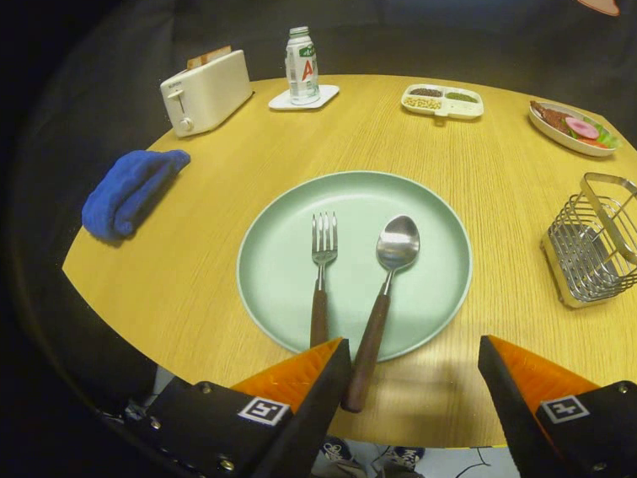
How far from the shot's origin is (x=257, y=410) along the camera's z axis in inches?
3.01

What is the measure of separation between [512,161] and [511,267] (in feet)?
0.678

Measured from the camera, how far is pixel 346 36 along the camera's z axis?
1.767ft

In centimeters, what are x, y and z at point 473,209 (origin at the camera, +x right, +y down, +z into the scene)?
(16.6, -3.8, 26.3)

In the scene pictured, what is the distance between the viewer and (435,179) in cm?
30.5

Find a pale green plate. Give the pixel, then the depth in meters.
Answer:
(270, 257), 0.268 meters

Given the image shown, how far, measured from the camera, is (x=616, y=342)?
121mm

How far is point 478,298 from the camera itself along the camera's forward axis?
20.1cm

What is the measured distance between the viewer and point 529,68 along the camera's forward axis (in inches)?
15.62

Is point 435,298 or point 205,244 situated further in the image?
point 205,244

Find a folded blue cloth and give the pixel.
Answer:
(131, 191)

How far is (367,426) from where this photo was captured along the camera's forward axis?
0.160 meters

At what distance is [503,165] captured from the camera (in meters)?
0.299

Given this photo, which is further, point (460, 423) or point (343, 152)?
point (343, 152)

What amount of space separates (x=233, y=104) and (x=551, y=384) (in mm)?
703

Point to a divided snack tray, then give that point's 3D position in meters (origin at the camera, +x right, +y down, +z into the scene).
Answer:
(442,101), at (0.207, -0.295, 0.412)

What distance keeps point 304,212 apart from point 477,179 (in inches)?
8.42

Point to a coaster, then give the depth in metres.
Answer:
(327,94), 0.511 metres

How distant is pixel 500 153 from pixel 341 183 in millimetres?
245

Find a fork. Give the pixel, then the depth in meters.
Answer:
(323, 257), 0.257 meters

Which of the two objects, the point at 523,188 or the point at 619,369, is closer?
the point at 619,369

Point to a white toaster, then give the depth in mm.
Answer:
(205, 93), 447 mm

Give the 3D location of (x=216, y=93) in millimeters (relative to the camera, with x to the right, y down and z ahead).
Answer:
(-244, -331, 475)
